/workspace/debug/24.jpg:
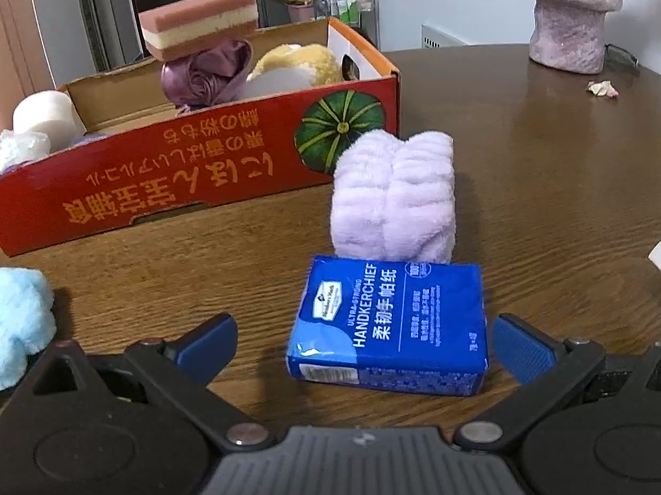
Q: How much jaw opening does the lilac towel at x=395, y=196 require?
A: about 5.4cm
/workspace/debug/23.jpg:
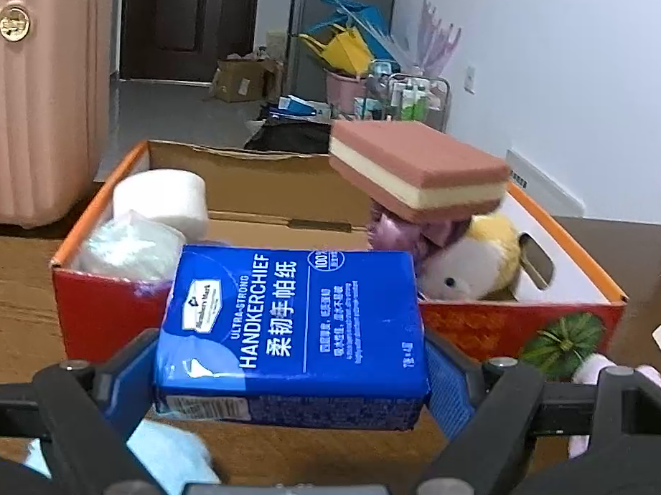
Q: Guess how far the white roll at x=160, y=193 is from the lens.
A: about 30.8cm
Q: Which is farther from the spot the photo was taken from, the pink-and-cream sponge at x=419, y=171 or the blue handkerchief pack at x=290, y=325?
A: the pink-and-cream sponge
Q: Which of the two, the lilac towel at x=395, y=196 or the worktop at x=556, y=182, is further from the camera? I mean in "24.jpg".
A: the worktop
